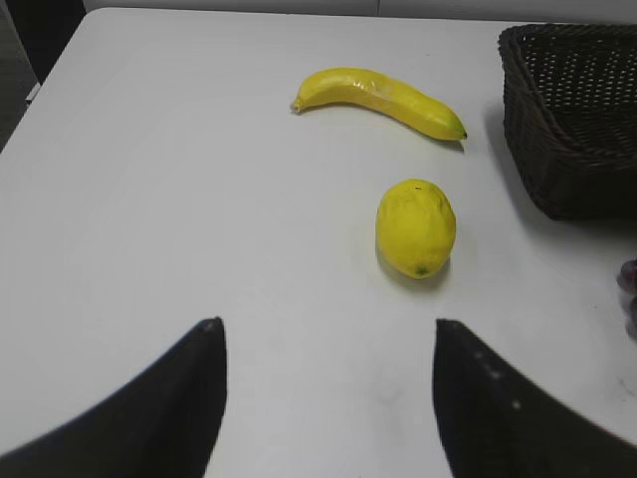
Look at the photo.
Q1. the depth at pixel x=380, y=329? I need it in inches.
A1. 15 in.

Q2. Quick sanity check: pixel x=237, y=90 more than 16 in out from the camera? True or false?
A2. True.

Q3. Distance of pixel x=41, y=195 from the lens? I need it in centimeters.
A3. 46 cm.

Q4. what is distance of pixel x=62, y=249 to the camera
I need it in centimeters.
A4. 42 cm.

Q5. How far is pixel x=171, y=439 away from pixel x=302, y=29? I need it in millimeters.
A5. 633 mm.

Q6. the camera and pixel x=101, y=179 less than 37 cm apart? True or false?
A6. False.

